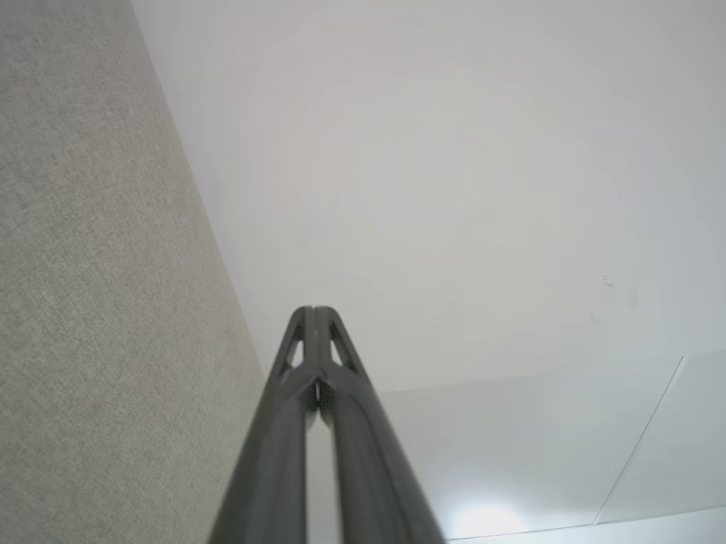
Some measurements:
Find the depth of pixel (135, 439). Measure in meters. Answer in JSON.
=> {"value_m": 0.22}
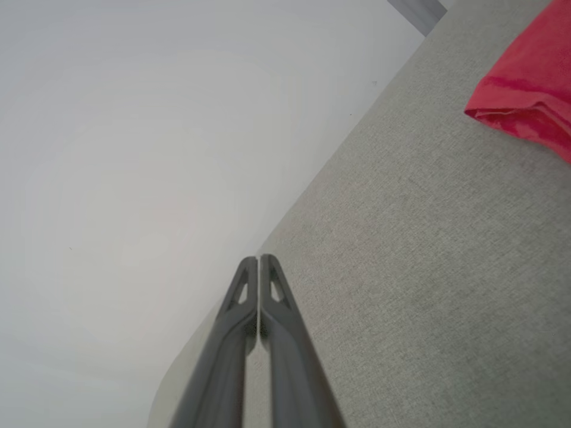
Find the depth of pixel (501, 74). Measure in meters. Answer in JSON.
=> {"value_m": 0.19}
